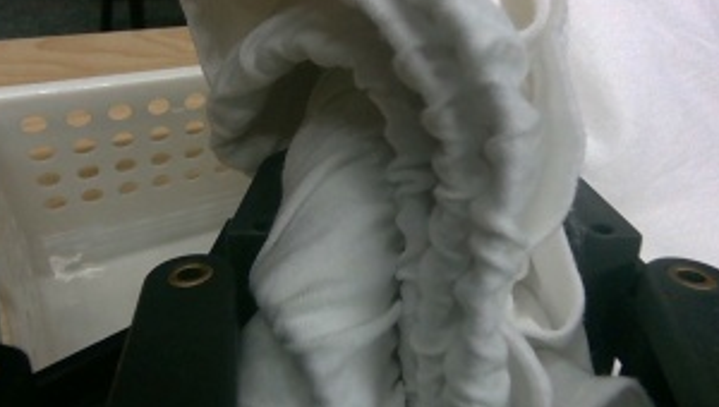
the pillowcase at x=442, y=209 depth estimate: 2.6 inches
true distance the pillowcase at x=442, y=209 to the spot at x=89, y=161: 7.6 inches
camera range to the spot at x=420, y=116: 2.7 inches
